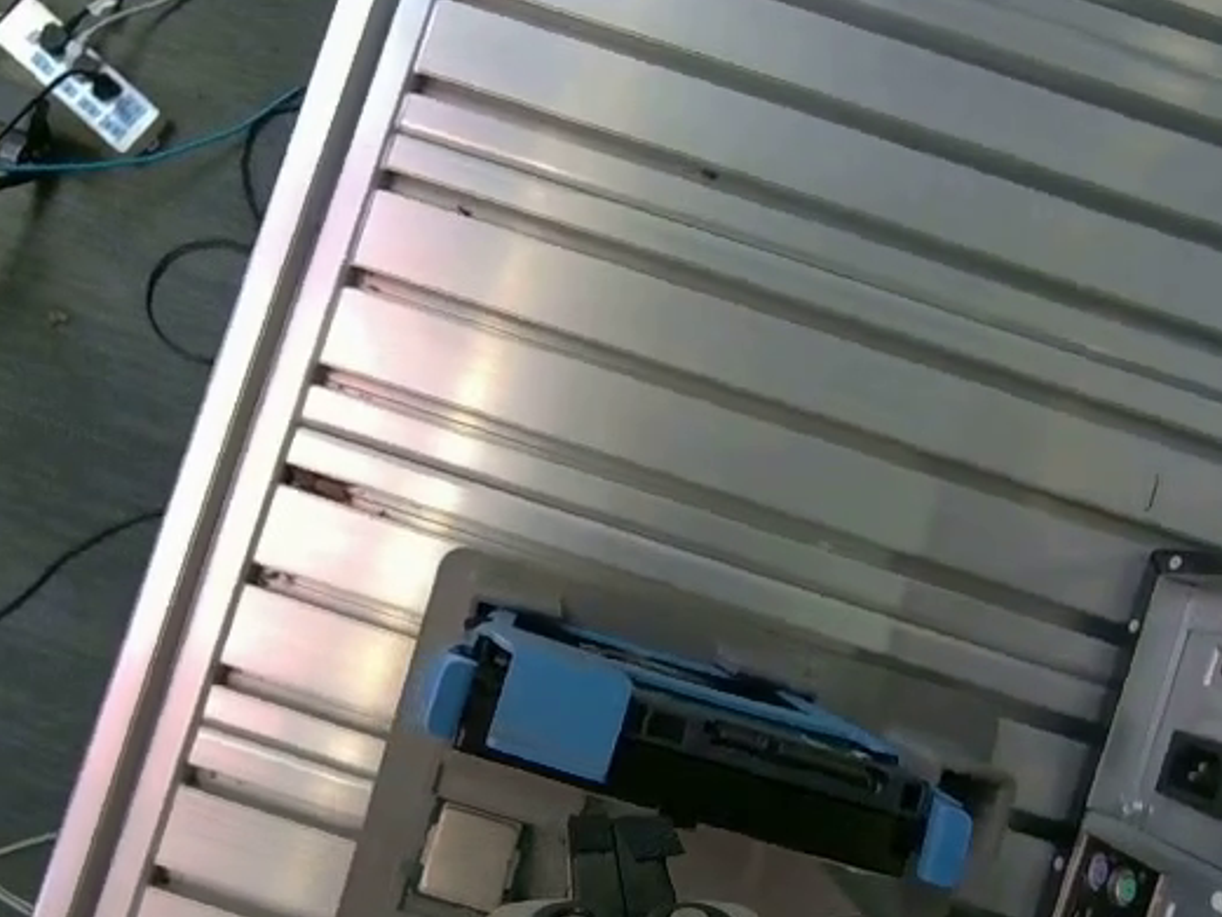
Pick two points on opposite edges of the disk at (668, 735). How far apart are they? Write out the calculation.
Real size ≈ 11.4 cm
Opposite edges: (439, 666), (973, 828)
Size in pixels = √((973 - 439)² + (828 - 666)²) = 558 px
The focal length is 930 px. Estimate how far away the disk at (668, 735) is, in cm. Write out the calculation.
Distance from the camera = focal length · real size / size in pixels = 930 · 11.4 / 558 = 19.0 cm
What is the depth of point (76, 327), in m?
1.194
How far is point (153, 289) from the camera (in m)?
1.199
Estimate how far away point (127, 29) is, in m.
1.207
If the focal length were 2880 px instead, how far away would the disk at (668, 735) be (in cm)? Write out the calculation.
Distance from the camera = focal length · real size / size in pixels = 2880 · 11.4 / 558 = 58.8 cm
